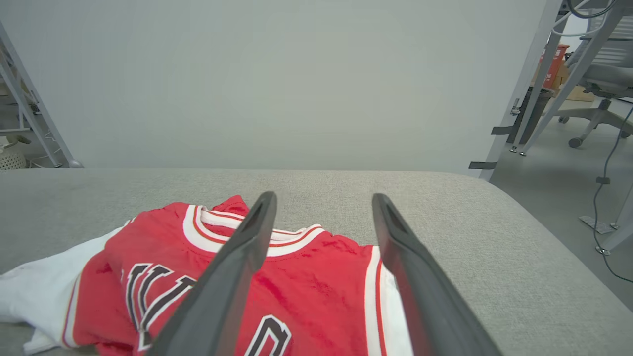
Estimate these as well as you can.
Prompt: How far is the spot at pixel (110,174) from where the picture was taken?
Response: The scene depth at the spot at pixel (110,174) is 15.8 in.

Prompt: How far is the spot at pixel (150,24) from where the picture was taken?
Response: The scene depth at the spot at pixel (150,24) is 19.4 in.

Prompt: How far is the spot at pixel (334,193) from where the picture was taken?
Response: The scene depth at the spot at pixel (334,193) is 14.1 in.

